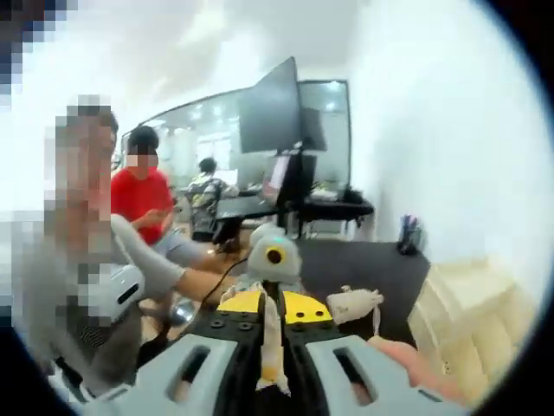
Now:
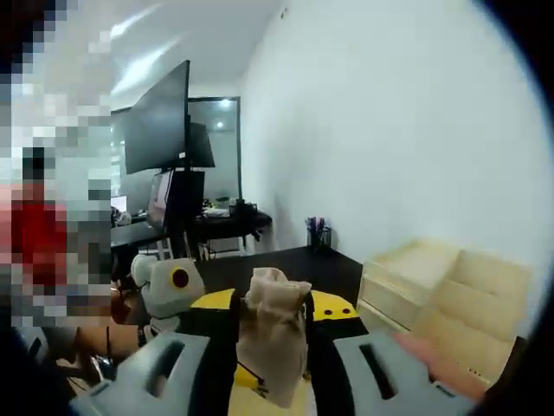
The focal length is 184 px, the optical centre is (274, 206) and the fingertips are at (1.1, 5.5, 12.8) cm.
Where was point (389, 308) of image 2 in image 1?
[434, 319]
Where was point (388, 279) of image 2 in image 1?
[442, 291]
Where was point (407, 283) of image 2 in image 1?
[452, 300]
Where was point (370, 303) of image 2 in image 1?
[424, 310]
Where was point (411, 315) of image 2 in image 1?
[445, 332]
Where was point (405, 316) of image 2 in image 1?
[441, 332]
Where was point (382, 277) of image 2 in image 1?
[438, 288]
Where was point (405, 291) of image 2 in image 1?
[449, 306]
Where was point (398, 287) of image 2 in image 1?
[447, 301]
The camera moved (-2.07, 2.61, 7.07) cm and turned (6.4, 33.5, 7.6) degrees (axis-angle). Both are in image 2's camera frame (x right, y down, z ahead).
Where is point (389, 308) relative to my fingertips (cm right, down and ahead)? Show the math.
Same point in image 1: (434, 319)
Lens distortion: too large to triangulate
Estimated depth ≈ 21.6 cm
Right of the camera ≈ 18.4 cm
Down from the camera ≈ 16.3 cm
Offset = (right, down, depth) - fingertips = (18.4, 16.3, 21.6) - (1.1, 5.5, 12.8) = (17.3, 10.8, 8.8) cm
Between the fingers? no
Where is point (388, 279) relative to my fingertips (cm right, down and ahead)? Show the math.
Same point in image 1: (442, 291)
Lens distortion: too large to triangulate
Estimated depth ≈ 22.7 cm
Right of the camera ≈ 17.5 cm
Down from the camera ≈ 11.2 cm
Offset = (right, down, depth) - fingertips = (17.5, 11.2, 22.7) - (1.1, 5.5, 12.8) = (16.4, 5.7, 9.9) cm
Between the fingers? no
